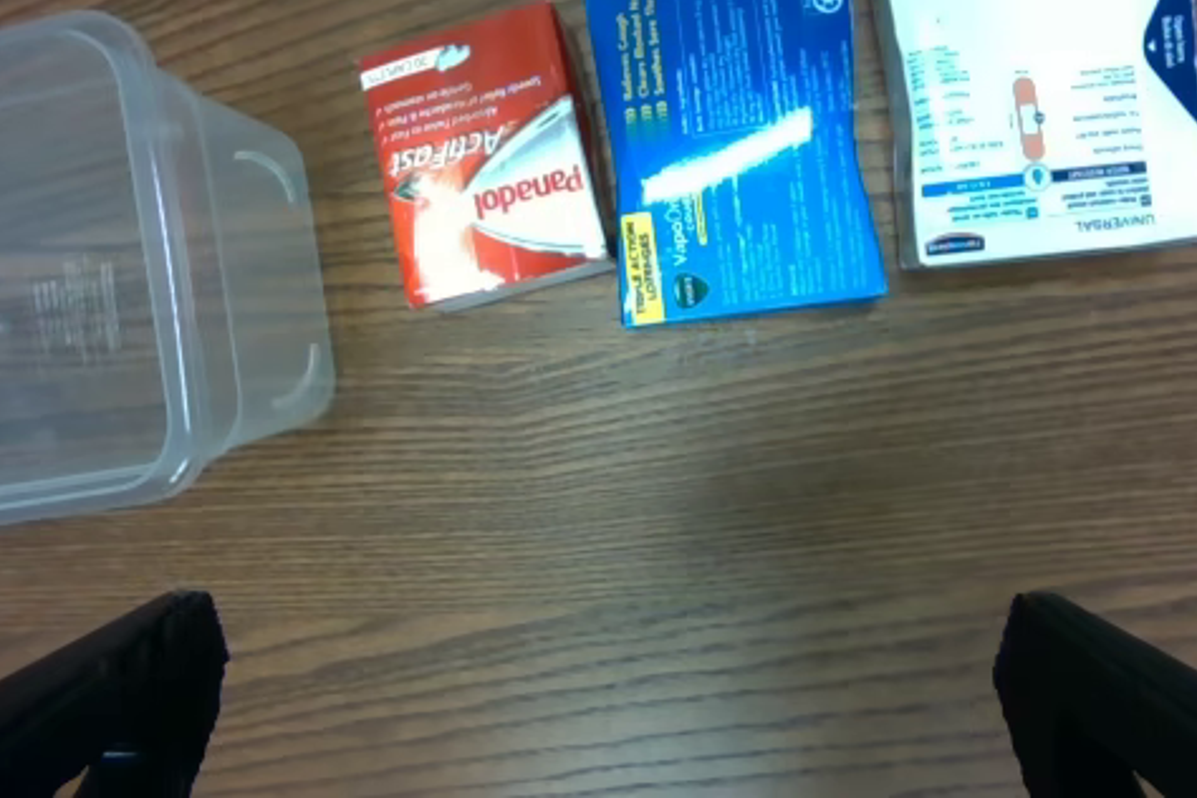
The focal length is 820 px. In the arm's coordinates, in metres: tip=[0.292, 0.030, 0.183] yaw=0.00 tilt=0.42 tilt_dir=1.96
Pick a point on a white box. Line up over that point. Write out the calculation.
White box: pixel (1041, 74)
Spot straight below the gripper: (695, 419)
Offset right in the picture: about 0.097 m
Offset up in the picture: about 0.105 m
Picture right, in the arm's axes = (cos(yaw), sin(yaw)) = (cos(0.00), sin(0.00)) = (1.000, 0.000)
Picture up, in the arm's axes = (-sin(yaw), cos(yaw)) = (0.000, 1.000)
Move = offset right * picture right + offset up * picture up = 0.097 * (1.000, 0.000) + 0.105 * (0.000, 1.000) = (0.097, 0.105) m
Goal = tip + move = (0.292, 0.030) + (0.097, 0.105) = (0.389, 0.135) m
Distance to move = sqrt(0.097^2 + 0.105^2) = 0.143 m
Already lined up (within 0.02 m)? 0.143 >= 0.02, so no
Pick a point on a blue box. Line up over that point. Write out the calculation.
Blue box: pixel (726, 135)
Spot straight below the gripper: (695, 419)
Offset right in the picture: about 0.010 m
Offset up in the picture: about 0.092 m
Picture right, in the arm's axes = (cos(yaw), sin(yaw)) = (cos(0.00), sin(0.00)) = (1.000, 0.000)
Picture up, in the arm's axes = (-sin(yaw), cos(yaw)) = (0.000, 1.000)
Move = offset right * picture right + offset up * picture up = 0.010 * (1.000, 0.000) + 0.092 * (0.000, 1.000) = (0.010, 0.092) m
Goal = tip + move = (0.292, 0.030) + (0.010, 0.092) = (0.302, 0.122) m
Distance to move = sqrt(0.010^2 + 0.092^2) = 0.093 m
Already lined up (within 0.02 m)? 0.093 >= 0.02, so no
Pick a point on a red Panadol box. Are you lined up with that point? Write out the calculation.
Red Panadol box: pixel (491, 188)
Spot straight below the gripper: (695, 419)
Offset right in the picture: about -0.066 m
Offset up in the picture: about 0.077 m
Picture right, in the arm's axes = (cos(yaw), sin(yaw)) = (cos(0.00), sin(0.00)) = (1.000, 0.000)
Picture up, in the arm's axes = (-sin(yaw), cos(yaw)) = (0.000, 1.000)
Move = offset right * picture right + offset up * picture up = -0.066 * (1.000, 0.000) + 0.077 * (0.000, 1.000) = (-0.066, 0.077) m
Goal = tip + move = (0.292, 0.030) + (-0.066, 0.077) = (0.226, 0.107) m
Distance to move = sqrt((-0.066)^2 + 0.077^2) = 0.101 m
Lined up (within 0.02 m)? 0.101 >= 0.02, so no
